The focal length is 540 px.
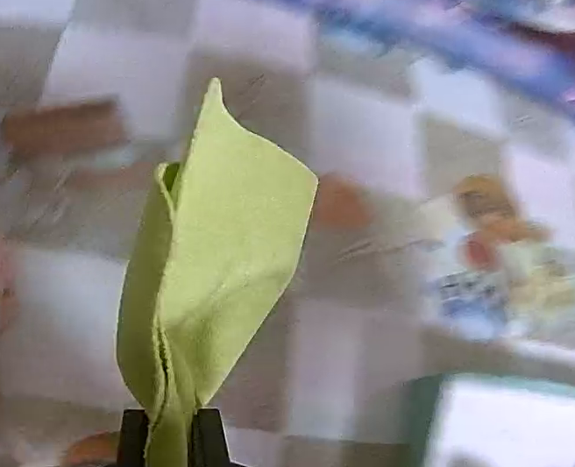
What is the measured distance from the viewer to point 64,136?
0.226 meters

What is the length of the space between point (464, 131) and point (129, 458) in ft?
0.910

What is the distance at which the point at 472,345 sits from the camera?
260 mm

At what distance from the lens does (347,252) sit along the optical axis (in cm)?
25.2

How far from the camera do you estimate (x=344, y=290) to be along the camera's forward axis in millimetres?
245

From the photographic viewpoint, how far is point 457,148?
30.1cm

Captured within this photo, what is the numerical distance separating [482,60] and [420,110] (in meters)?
0.074

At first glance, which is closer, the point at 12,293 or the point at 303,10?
the point at 12,293

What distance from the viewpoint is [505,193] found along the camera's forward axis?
30.3 cm

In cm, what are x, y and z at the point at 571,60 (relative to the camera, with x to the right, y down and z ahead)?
(20.2, -12.0, 32.1)

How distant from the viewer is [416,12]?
0.303 m

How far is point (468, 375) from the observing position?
219mm

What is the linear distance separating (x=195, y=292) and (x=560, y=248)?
277mm

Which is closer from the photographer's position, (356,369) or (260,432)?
(260,432)

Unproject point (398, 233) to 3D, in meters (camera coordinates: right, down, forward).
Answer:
(0.056, -0.001, 0.266)

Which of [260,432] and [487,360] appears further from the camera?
[487,360]

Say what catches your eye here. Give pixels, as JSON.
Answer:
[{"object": "lime green cloth", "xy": [218, 256]}]

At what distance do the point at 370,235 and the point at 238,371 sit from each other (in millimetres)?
93
